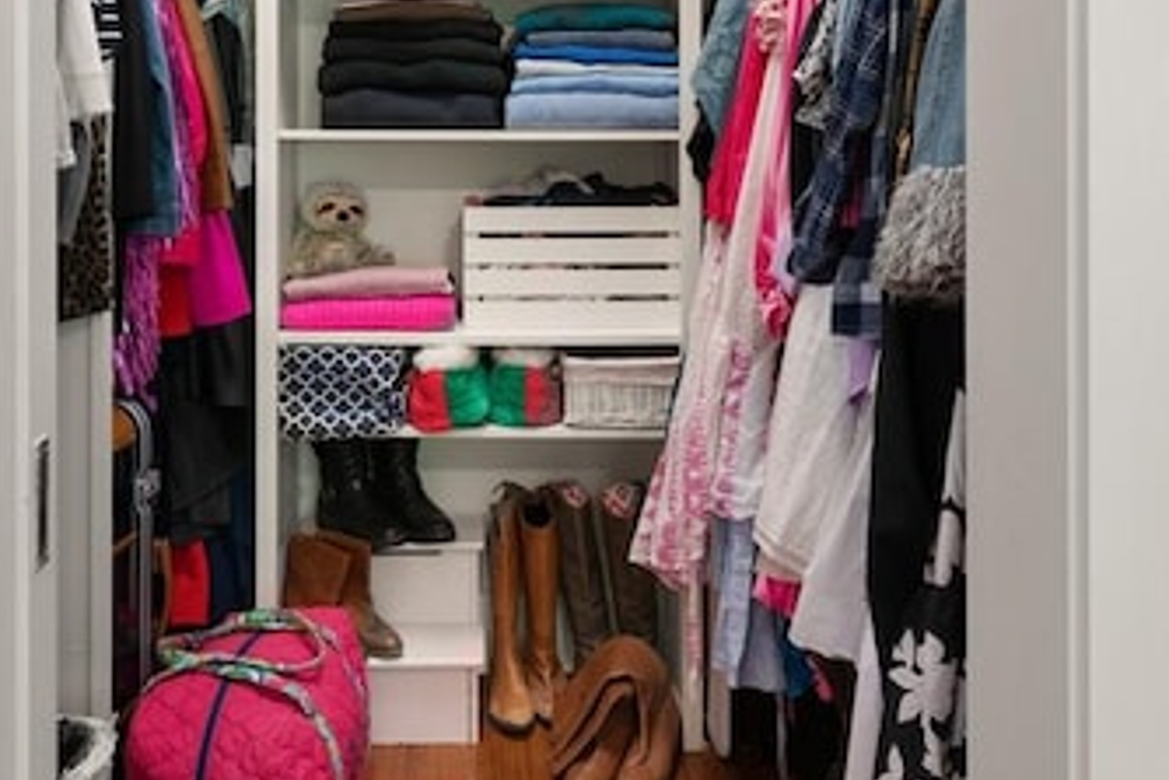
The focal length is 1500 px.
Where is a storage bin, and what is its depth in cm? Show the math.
Position in the image: (572, 267)
Opposite edges: (463, 267), (680, 271)
Size in pixels = sqrt((680 - 463)^2 + (271 - 267)^2) = 217 px
True size: about 35.4 cm
Depth = focal length * true size / size in pixels = 1500 * 35.4 / 217 = 244.7 cm
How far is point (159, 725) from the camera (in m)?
1.900
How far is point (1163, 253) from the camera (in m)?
0.975
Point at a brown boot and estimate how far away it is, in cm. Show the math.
Position in the image: (505, 617)
Opposite edges: (505, 484), (509, 732)
Size in pixels = sqrt((509 - 505)^2 + (732 - 484)^2) = 248 px
True size: about 40.6 cm
Depth = focal length * true size / size in pixels = 1500 * 40.6 / 248 = 245.6 cm
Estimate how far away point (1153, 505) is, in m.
0.977
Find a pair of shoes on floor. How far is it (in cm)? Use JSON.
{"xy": [617, 729], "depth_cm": 227.9}
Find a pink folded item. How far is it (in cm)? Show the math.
Position in the image: (369, 313)
Opposite edges: (278, 316), (453, 313)
Size in pixels = sqrt((453 - 278)^2 + (316 - 313)^2) = 175 px
True size: about 27.9 cm
Depth = focal length * true size / size in pixels = 1500 * 27.9 / 175 = 239.1 cm
